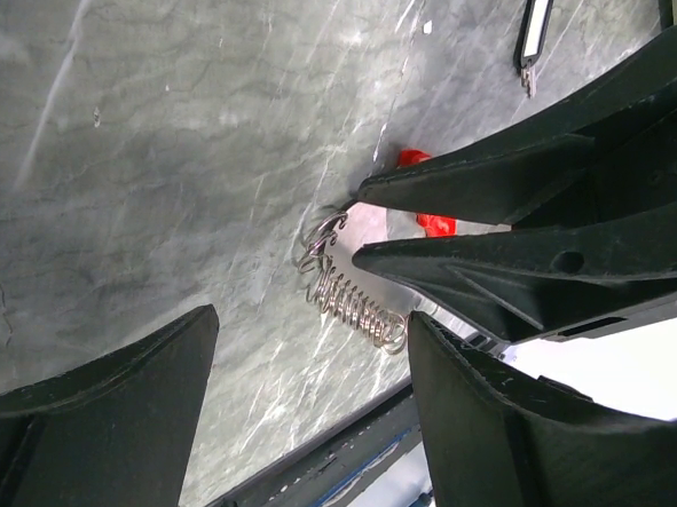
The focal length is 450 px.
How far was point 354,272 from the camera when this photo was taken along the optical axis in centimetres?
24.1

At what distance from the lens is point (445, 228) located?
0.270 meters

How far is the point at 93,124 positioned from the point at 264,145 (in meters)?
0.057

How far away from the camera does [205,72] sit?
0.126 m

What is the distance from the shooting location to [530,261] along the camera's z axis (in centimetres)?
14.5

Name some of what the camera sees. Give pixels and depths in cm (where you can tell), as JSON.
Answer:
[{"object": "keyring", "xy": [530, 26]}, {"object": "coils", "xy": [352, 307], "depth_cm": 25.4}]

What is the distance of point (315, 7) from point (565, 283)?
5.10 inches

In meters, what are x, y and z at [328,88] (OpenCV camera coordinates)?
(-0.004, -0.060, 0.164)

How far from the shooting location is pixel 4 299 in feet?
0.365

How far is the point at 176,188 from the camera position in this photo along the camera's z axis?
13.5 centimetres

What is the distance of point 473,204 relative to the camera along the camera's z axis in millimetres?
197

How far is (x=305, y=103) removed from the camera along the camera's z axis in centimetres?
16.0

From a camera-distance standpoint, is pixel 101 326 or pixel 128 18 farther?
pixel 101 326

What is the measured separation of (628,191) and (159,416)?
0.534ft

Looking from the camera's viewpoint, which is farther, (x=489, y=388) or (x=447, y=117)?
(x=447, y=117)

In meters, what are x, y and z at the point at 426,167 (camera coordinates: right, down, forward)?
(0.035, -0.034, 0.180)

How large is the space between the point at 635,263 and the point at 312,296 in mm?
137

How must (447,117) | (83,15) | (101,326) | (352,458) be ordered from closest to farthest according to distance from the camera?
(83,15)
(101,326)
(447,117)
(352,458)
